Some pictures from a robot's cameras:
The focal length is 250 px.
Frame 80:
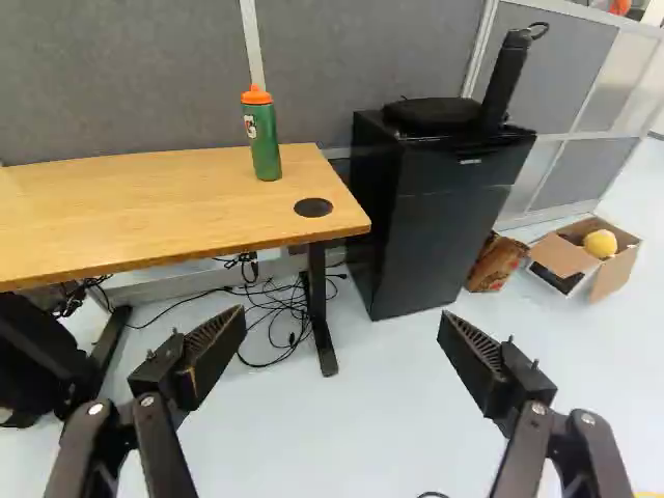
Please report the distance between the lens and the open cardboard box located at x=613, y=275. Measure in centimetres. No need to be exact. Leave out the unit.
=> 125
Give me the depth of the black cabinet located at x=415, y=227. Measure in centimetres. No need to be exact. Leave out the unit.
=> 87
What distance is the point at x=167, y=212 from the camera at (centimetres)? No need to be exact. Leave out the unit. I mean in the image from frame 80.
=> 57
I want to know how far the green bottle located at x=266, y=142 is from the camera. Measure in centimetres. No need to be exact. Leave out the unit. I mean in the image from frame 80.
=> 64
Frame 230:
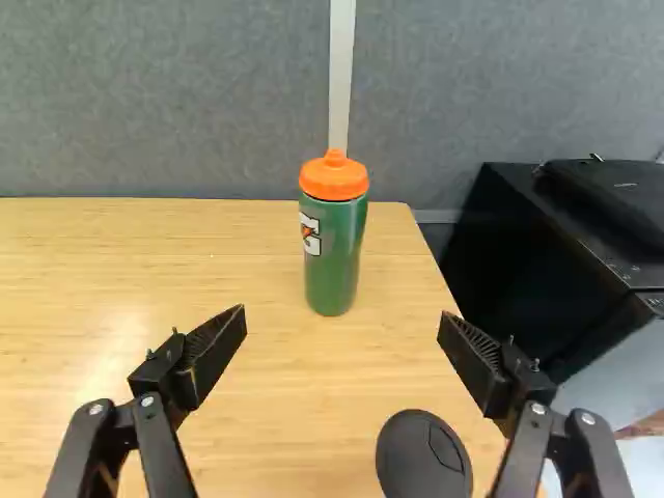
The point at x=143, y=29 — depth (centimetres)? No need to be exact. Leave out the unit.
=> 40
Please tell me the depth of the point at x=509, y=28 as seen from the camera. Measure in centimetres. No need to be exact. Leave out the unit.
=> 43
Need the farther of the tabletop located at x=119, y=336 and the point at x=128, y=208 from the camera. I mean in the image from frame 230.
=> point at x=128, y=208
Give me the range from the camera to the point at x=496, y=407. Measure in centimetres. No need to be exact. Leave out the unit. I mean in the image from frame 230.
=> 12
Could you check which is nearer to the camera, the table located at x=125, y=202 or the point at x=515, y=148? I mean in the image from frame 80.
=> table located at x=125, y=202
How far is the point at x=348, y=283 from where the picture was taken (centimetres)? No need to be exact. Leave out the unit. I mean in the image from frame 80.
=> 133
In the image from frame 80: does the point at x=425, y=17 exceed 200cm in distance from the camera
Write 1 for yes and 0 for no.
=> 0
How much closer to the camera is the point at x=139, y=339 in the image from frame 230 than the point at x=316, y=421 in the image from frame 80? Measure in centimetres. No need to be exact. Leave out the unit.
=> 53
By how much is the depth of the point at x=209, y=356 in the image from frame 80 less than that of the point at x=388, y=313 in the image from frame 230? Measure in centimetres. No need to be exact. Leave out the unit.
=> 24
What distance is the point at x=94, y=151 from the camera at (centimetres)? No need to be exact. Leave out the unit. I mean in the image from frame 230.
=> 52
